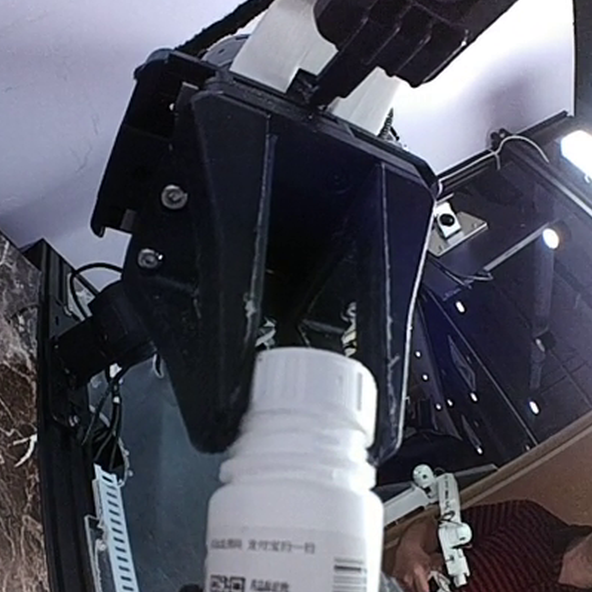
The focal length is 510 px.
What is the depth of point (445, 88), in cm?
69.6
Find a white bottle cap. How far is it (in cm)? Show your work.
Location: (310, 382)
Edges: (255, 371), (375, 405)
Apparent size = √((375 - 255)² + (405 - 371)²) = 125 px
Real size ≈ 2.4 cm
Depth = focal length × real size / apparent size = 510 × 2.4 / 125 = 9.8 cm
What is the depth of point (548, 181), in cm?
69.7
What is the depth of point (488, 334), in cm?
517.3
